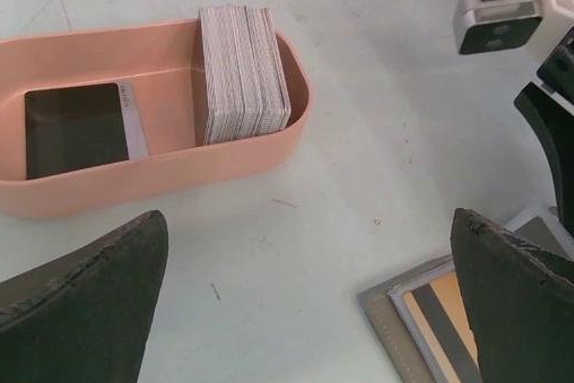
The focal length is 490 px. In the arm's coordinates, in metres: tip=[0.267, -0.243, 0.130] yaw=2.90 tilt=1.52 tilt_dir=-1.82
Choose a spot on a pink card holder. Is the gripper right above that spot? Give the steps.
Pink card holder: pixel (116, 188)
Going straight down, the gripper lands at: (262, 340)
Gap right in the picture ≈ -0.083 m
Gap up in the picture ≈ 0.066 m
Picture right, in the arm's axes = (cos(yaw), sin(yaw)) = (cos(2.90), sin(2.90)) = (-0.971, 0.239)
Picture up, in the arm's axes = (-sin(yaw), cos(yaw)) = (-0.239, -0.971)
Move = gap right × picture right + gap up × picture up = -0.083 × (-0.971, 0.239) + 0.066 × (-0.239, -0.971) = (0.065, -0.084) m
New position = tip + move = (0.267, -0.243) + (0.065, -0.084) = (0.332, -0.327) m
Distance to move = √(0.065² + (-0.084)²) = 0.106 m
Lined up (within 0.02 m)? 0.106 ≥ 0.02, so no
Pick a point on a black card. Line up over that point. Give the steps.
Black card: pixel (76, 123)
Going straight down, the gripper lands at: (262, 340)
Gap right in the picture ≈ -0.120 m
Gap up in the picture ≈ 0.117 m
Picture right, in the arm's axes = (cos(yaw), sin(yaw)) = (cos(2.90), sin(2.90)) = (-0.971, 0.239)
Picture up, in the arm's axes = (-sin(yaw), cos(yaw)) = (-0.239, -0.971)
Move = gap right × picture right + gap up × picture up = -0.120 × (-0.971, 0.239) + 0.117 × (-0.239, -0.971) = (0.089, -0.142) m
New position = tip + move = (0.267, -0.243) + (0.089, -0.142) = (0.356, -0.385) m
Distance to move = √(0.089² + (-0.142)²) = 0.168 m
Already lined up (within 0.02 m)? 0.168 ≥ 0.02, so no
